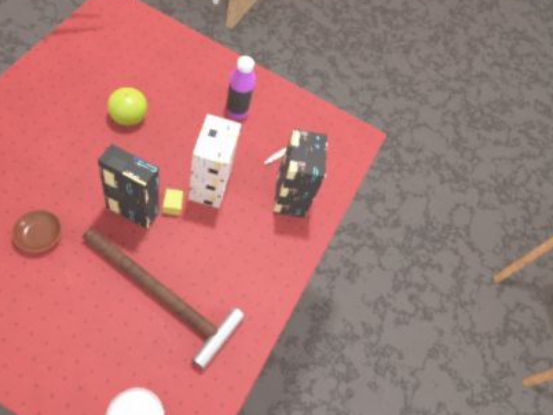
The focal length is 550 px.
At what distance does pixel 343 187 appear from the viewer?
1.14 meters

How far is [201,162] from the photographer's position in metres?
0.94

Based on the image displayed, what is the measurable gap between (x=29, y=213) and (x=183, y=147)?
314 mm

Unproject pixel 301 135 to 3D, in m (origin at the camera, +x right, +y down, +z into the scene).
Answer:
(0.046, -0.130, 0.980)

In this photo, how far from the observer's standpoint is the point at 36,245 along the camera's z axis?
970 millimetres

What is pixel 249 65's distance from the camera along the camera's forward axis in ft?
3.45

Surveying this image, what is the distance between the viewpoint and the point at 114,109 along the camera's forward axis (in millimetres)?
1065

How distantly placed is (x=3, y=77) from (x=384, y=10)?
81.52 inches

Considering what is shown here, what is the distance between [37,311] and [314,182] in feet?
1.68

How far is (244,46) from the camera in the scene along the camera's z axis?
2.44 metres

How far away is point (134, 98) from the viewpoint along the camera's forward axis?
1.07 meters

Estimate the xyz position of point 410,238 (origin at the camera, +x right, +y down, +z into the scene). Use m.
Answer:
(0.521, 0.119, 2.139)

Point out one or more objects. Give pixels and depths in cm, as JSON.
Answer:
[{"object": "bottle", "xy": [241, 88], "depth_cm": 108.5}, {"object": "box", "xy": [129, 186], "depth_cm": 90.6}, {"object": "bowl", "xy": [37, 230], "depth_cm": 98.3}]

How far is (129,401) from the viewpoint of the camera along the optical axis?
538 mm

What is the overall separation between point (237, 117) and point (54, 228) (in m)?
0.43
